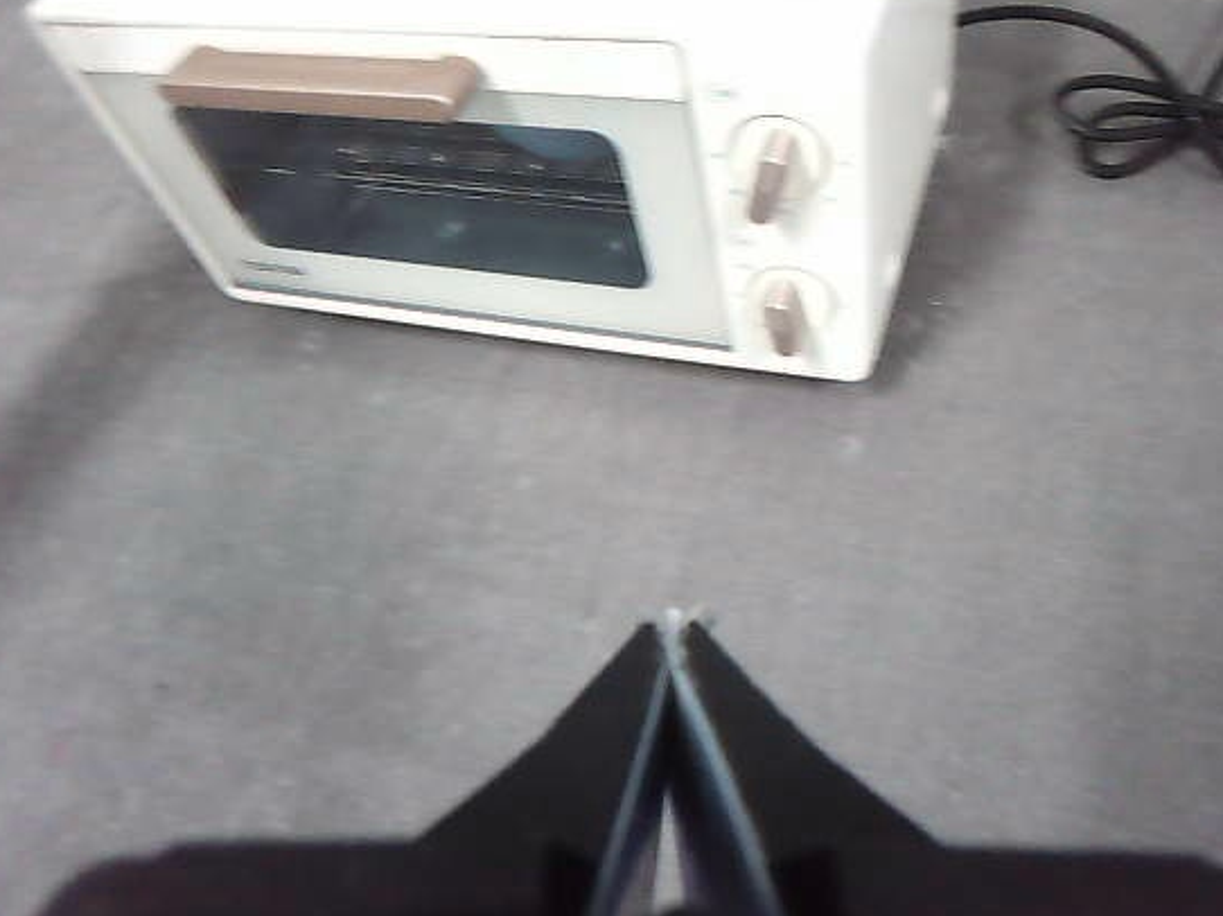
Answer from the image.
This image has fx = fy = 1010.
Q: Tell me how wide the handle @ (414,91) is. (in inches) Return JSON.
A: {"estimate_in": 0.9}
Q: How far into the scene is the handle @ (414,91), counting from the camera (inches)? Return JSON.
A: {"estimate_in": 14.8}
